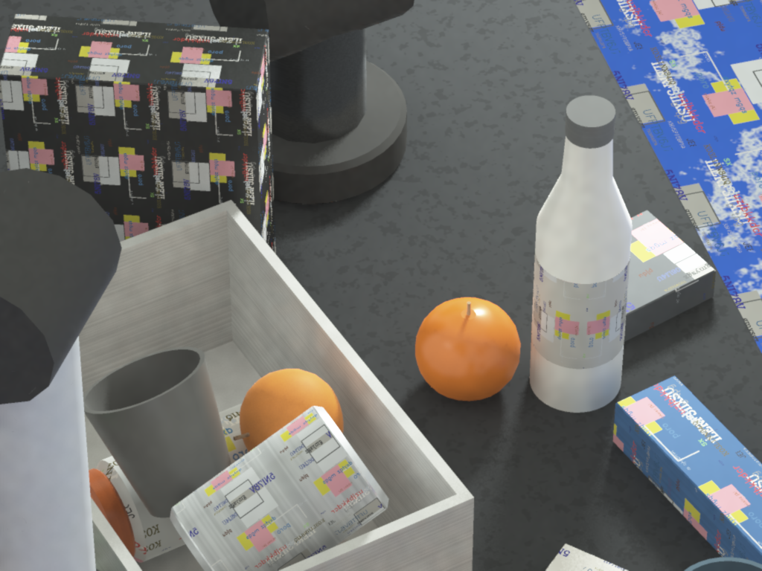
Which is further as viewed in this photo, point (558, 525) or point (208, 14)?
point (208, 14)

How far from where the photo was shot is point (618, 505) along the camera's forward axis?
201.7 centimetres

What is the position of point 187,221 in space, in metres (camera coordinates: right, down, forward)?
(-0.123, -0.041, 2.033)

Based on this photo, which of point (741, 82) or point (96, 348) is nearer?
point (96, 348)

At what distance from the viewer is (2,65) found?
2013 millimetres

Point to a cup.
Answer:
(161, 425)

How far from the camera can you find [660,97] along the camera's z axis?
3.69 metres

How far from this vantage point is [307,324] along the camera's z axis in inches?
78.05

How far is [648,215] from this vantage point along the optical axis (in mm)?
2177

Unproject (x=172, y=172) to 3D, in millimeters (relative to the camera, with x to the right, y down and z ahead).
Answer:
(-134, -72, 2049)

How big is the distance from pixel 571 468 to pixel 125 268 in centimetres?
31.1

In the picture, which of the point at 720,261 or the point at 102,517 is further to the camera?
the point at 720,261

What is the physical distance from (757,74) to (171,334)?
175.9 cm

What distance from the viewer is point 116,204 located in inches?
81.59

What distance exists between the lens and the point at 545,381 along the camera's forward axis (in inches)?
81.44

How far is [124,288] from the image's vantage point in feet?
6.68

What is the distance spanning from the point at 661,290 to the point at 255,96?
0.32 metres

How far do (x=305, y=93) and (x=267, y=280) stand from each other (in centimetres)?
21.3
